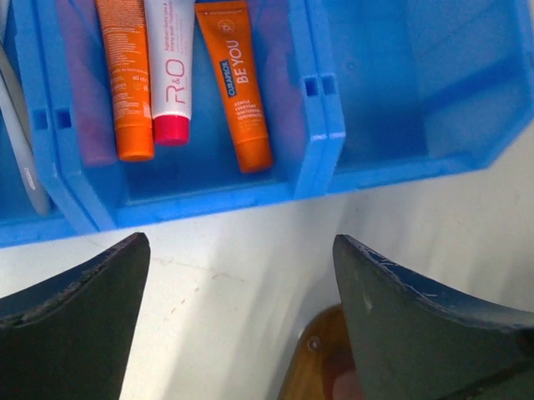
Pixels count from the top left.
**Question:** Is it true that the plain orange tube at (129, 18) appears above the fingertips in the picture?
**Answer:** Yes.

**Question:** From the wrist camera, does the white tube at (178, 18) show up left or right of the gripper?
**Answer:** Left, no doubt.

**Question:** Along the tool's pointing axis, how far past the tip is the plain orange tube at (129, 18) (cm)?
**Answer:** 22 centimeters in the pointing direction.

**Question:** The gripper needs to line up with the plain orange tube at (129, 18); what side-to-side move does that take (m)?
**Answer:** Something like 0.09 meters to the left.

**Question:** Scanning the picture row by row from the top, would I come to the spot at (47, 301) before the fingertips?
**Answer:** No.

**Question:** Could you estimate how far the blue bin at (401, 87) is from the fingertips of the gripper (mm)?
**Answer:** I estimate 272 millimeters.

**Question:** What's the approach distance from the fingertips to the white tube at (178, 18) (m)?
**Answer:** Around 0.22 meters to go.

